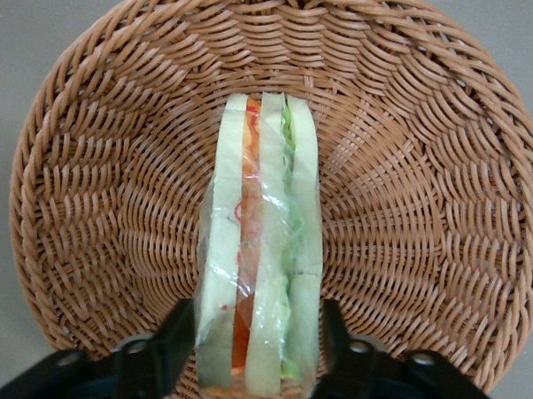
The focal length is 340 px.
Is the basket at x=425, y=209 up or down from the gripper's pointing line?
up
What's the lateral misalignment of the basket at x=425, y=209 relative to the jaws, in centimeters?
9.9 centimeters right
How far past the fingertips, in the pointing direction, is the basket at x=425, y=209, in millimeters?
56 millimeters
